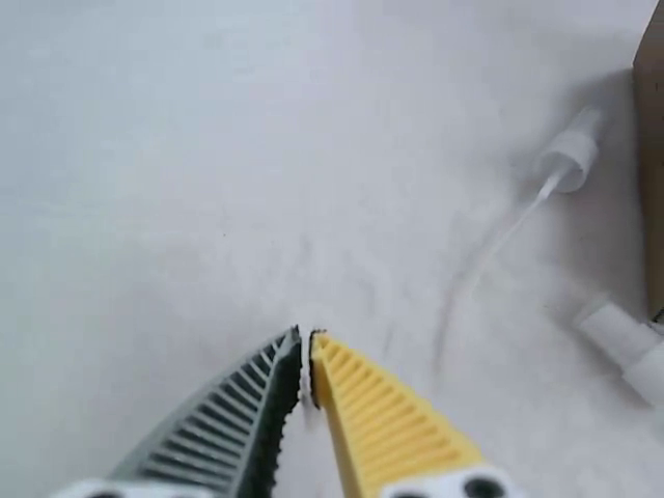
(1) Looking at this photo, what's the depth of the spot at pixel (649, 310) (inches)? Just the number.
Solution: 7.0
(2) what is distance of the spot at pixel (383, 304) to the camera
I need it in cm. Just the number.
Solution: 19.8
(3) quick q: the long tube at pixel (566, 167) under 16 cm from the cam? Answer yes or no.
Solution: No.
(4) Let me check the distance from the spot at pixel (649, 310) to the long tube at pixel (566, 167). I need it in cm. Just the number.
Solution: 6.9
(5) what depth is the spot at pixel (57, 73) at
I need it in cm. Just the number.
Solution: 32.4
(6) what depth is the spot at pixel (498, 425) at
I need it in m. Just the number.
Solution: 0.168
